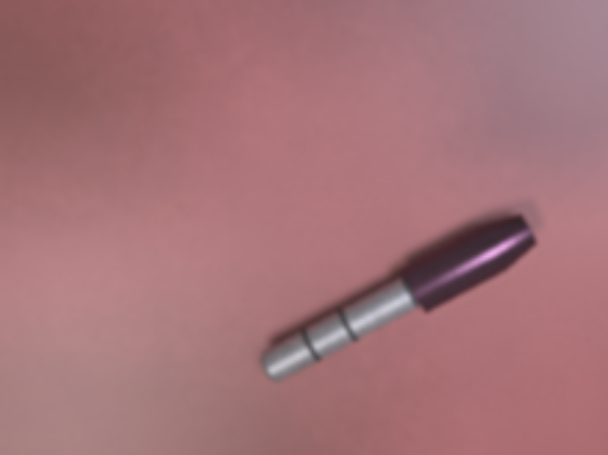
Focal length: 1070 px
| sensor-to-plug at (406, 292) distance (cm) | 19 |
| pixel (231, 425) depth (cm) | 20 |
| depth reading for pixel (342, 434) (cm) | 20 |
